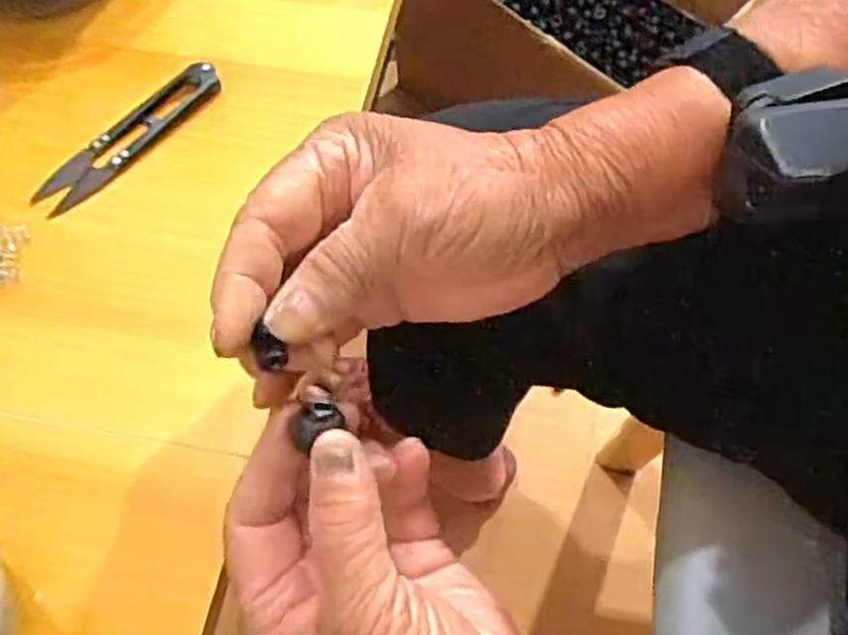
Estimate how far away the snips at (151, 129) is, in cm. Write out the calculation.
Edge pixels: (32, 204), (210, 62)
True span ≈ 10.6 cm
Span in the image = √((210 - 32)² + (204 - 62)²) = 228 px
Focal length ≈ 790 px
Distance = focal length · true span / span in the image = 790 · 10.6 / 228 = 36.7 cm
